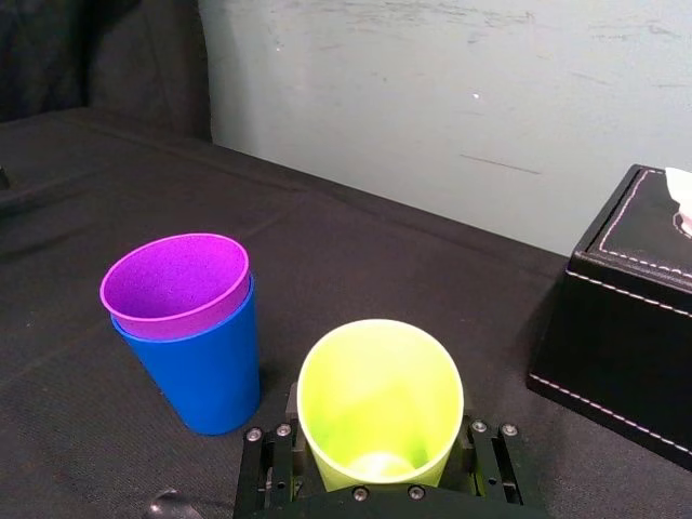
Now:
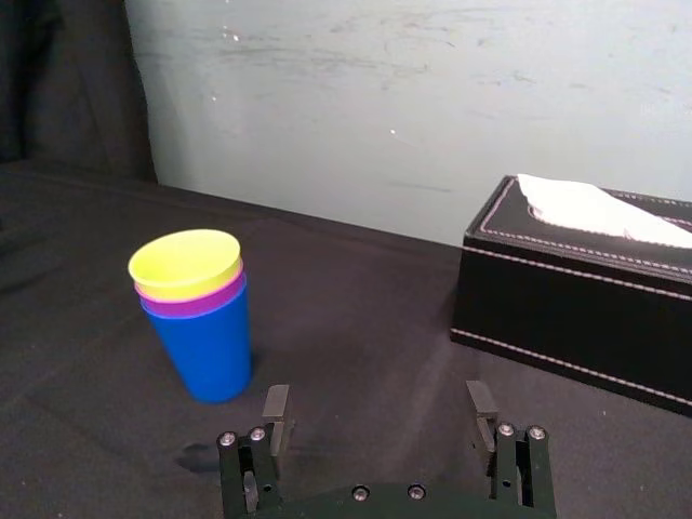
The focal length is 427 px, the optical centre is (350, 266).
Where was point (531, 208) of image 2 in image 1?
[679, 217]
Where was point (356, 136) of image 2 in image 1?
[431, 100]
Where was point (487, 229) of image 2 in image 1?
[608, 249]
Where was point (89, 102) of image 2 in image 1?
[149, 48]
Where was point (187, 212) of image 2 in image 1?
[229, 177]
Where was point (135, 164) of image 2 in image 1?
[192, 119]
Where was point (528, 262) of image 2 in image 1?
[673, 309]
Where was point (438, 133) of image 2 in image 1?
[533, 100]
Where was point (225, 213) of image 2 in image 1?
[269, 181]
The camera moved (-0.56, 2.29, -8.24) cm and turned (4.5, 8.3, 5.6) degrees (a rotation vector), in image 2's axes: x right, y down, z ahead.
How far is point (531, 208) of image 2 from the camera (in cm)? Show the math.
Same point in image 1: (679, 217)
Lens distortion: small
Without the rotation = (679, 217) rotated by (-4.5, -8.3, -5.6) degrees = (584, 228)
Parallax in x = 584 - 531 = 53 px
Pixels from centre = 584 - 350 = 234 px
Depth = (focal length * move right - pixels from centre * move ahead) / parallax = (427 * (-0.56) - 234 * (-8.24)) / 53 = (-239.12 - (-1928.16)) / 53 = 1689.04 / 53 = 31.9 cm
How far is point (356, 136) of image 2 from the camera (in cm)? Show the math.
Same point in image 1: (431, 100)
Lens distortion: small
Without the rotation = (431, 100) rotated by (-4.5, -8.3, -5.6) degrees = (353, 136)
Parallax in x = 353 - 356 = -3 px, too small to triangulate
Depth by eye ≈ 74.4 cm
